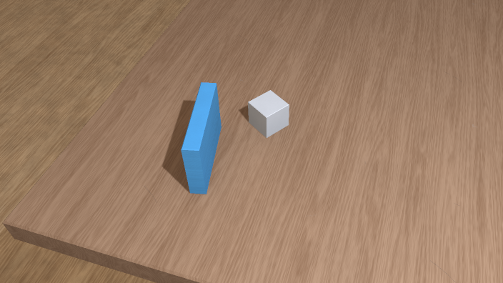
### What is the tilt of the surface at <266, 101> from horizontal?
approximately 0 degrees

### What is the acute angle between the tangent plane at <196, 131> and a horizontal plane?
approximately 0 degrees

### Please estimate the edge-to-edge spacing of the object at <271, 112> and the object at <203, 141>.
approximately 1.2 in

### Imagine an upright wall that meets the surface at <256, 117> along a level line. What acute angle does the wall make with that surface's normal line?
approximately 90 degrees

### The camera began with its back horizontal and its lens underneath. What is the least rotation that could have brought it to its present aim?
approximately 43 degrees

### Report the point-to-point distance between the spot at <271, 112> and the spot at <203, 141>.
approximately 3.5 in

